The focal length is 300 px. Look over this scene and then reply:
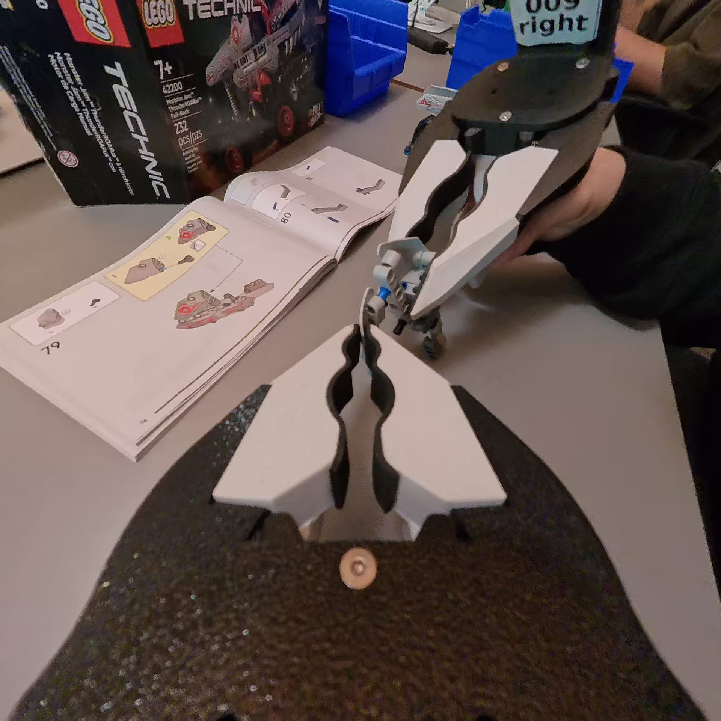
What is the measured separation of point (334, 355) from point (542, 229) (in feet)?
0.48

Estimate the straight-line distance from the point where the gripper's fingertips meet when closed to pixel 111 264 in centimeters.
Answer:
20.7

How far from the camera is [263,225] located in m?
0.26

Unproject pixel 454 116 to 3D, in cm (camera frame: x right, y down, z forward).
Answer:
(5.3, -13.8, 17.1)

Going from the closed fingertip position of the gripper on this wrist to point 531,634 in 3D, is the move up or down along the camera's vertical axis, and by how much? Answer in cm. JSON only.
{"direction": "down", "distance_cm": 5.3}

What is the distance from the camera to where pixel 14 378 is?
6.66 inches

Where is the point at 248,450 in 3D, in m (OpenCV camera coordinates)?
(-0.028, 0.022, 0.075)

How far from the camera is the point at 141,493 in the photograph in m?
0.15

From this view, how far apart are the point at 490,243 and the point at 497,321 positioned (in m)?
0.12

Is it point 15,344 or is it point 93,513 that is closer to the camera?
point 93,513

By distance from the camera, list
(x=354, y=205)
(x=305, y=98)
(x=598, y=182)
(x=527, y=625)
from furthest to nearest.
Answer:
(x=305, y=98) → (x=354, y=205) → (x=598, y=182) → (x=527, y=625)

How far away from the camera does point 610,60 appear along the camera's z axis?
0.15 metres

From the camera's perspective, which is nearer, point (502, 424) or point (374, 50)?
point (502, 424)

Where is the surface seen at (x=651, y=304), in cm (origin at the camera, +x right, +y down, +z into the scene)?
(23.9, -4.6, 24.8)

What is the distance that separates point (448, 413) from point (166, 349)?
0.18 meters

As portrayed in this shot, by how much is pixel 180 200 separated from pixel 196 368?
185 mm

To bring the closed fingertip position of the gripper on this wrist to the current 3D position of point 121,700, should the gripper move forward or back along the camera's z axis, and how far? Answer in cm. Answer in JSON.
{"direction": "back", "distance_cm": 11.5}

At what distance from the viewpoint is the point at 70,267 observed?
219 mm

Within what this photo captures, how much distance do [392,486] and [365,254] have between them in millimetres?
240

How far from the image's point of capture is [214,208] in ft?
0.83

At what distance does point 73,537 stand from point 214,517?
131mm

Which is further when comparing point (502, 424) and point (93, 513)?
point (93, 513)

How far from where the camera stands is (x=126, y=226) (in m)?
0.25

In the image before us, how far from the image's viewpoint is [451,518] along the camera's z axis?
0.204ft

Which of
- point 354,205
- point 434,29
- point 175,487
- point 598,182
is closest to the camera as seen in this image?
point 175,487

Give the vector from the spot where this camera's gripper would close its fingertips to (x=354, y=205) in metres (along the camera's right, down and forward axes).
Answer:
(-0.006, -0.144, 0.157)

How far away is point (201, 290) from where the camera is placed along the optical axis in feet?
0.72
